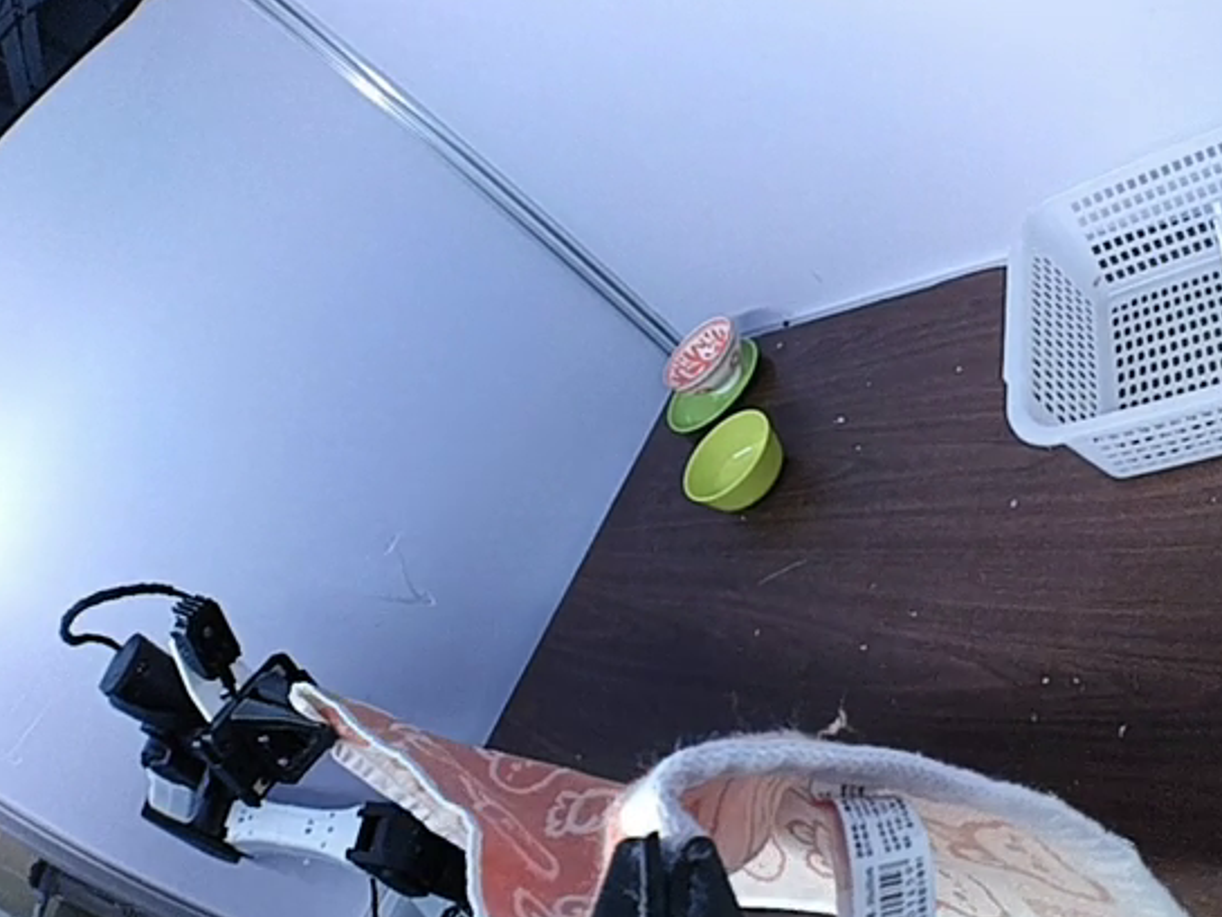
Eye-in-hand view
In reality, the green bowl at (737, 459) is 10.7 centimeters wide.
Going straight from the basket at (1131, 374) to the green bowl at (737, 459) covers 41.3 centimeters.
